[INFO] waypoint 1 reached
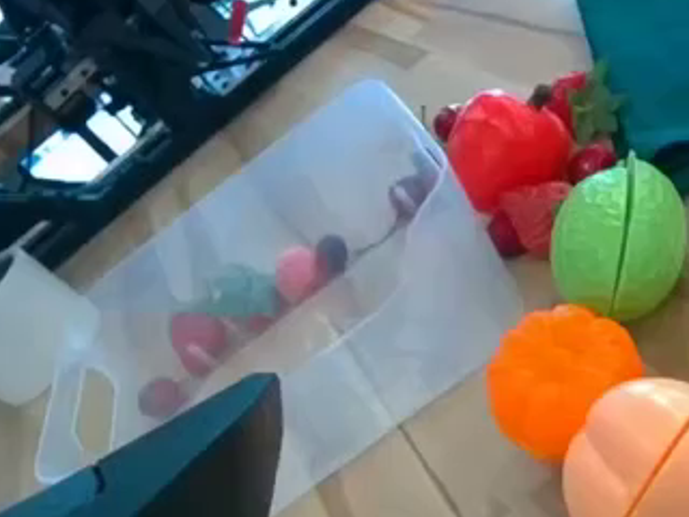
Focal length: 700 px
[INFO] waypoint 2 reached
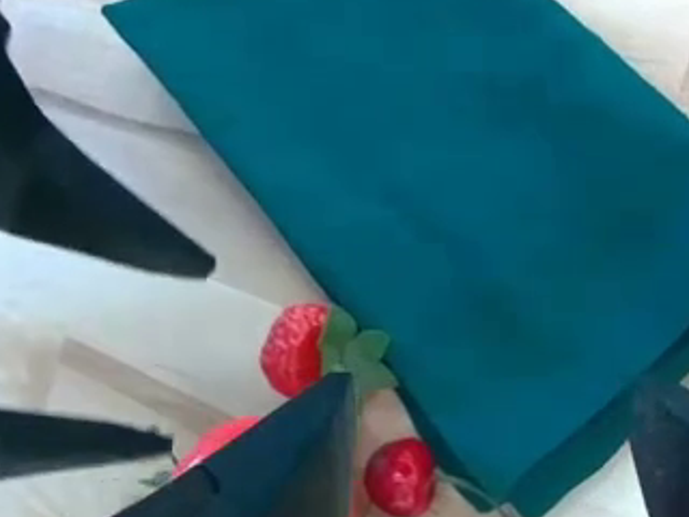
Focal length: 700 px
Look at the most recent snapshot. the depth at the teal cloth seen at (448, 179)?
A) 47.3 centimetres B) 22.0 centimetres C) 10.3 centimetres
B
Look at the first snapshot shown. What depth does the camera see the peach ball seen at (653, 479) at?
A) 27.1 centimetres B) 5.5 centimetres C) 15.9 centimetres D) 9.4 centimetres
C
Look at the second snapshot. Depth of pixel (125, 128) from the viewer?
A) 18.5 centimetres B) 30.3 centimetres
B
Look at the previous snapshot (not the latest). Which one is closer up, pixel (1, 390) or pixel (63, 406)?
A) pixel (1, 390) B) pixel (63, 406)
B
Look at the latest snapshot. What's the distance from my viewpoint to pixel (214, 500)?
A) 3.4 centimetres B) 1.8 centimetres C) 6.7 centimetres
C
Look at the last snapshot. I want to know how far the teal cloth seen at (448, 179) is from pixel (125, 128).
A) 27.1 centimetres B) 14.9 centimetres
B
